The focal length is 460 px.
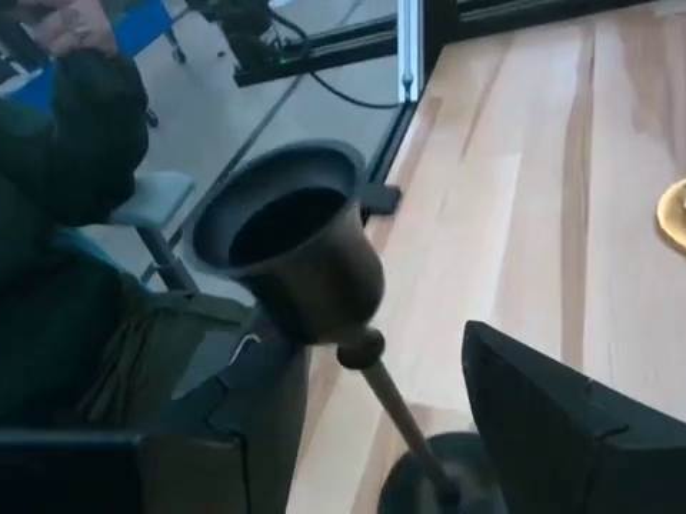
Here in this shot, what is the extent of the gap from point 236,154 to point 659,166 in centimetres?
223.1

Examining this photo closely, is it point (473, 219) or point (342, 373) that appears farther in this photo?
point (473, 219)

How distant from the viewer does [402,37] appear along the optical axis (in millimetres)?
431

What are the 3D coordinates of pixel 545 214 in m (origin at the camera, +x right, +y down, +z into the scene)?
(0.120, -0.025, 0.274)

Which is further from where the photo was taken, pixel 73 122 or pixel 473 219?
pixel 73 122

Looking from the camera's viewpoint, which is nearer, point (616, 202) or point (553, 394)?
point (553, 394)

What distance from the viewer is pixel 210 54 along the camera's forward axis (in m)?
3.763

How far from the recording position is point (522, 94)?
1.217ft

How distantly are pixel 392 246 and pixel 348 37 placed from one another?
1.205ft

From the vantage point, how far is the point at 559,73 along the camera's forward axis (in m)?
0.372

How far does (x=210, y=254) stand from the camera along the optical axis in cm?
8.0

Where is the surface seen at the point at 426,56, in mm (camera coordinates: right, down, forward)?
(84, -201, 465)

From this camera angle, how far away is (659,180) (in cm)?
26.1

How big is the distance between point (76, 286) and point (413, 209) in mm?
438

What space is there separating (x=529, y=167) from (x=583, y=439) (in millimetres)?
277

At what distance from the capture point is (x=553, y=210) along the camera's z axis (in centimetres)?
27.4

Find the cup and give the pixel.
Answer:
(286, 244)

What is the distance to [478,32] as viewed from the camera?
0.469 m
